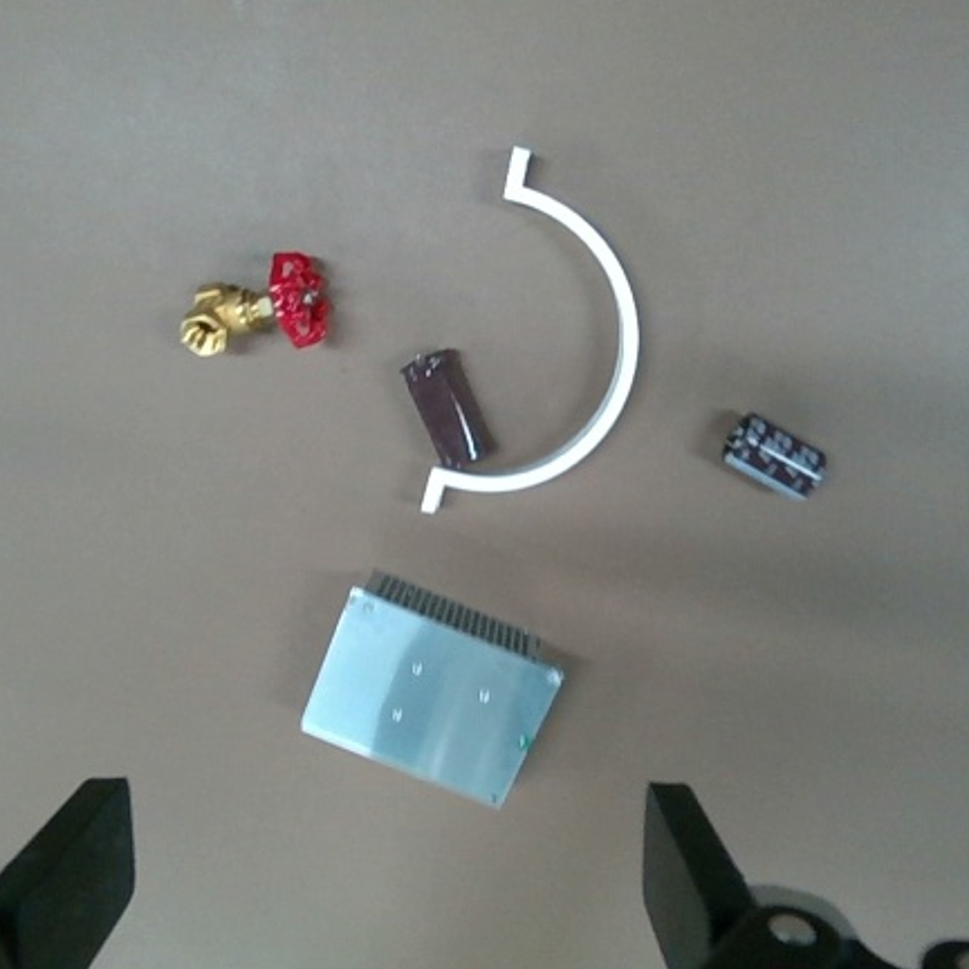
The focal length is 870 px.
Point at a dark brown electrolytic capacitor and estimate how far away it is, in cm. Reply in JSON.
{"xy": [447, 407], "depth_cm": 47.8}
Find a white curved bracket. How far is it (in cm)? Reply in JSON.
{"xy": [541, 469], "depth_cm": 48.1}
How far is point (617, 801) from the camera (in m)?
0.553
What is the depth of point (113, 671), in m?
0.565
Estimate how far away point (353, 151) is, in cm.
46.4
